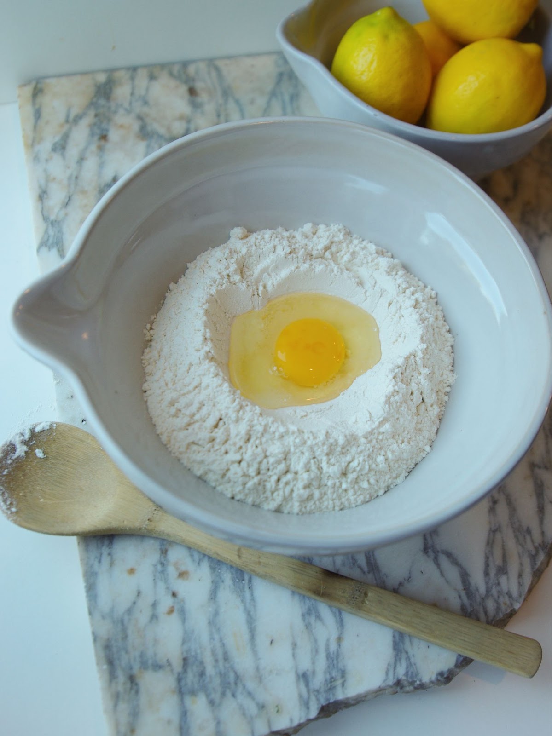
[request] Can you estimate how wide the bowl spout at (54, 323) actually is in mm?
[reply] roughly 50mm
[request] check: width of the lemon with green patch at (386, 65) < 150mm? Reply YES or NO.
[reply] YES
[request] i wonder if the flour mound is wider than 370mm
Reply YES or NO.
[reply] NO
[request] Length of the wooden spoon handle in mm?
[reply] roughly 226mm
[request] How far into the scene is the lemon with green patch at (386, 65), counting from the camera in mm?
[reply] roughly 532mm
